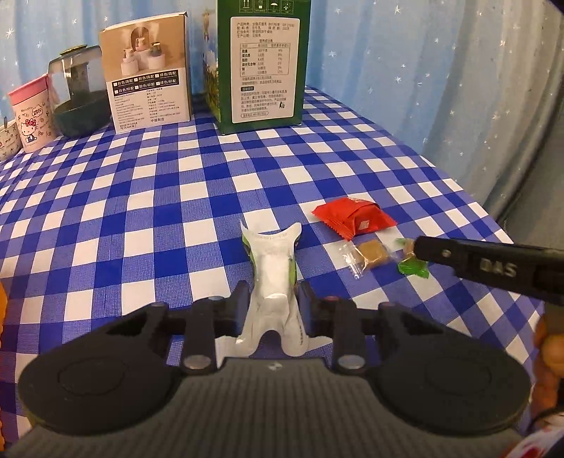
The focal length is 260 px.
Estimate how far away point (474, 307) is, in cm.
17.2
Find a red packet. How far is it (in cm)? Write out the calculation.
Location: (349, 217)
Endpoints: (347, 197), (359, 234)
Size in pixels = sqrt((359 - 347)**2 + (234 - 197)**2) = 39 px
Actual size ~ 3.4 cm
Depth = focal length * actual size / size in pixels = 260 * 3.4 / 39 = 22.7 cm
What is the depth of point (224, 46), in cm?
26.4
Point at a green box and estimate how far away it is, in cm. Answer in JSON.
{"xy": [257, 40], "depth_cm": 27.2}
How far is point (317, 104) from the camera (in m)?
0.470
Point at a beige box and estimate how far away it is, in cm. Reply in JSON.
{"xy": [145, 56], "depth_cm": 29.6}
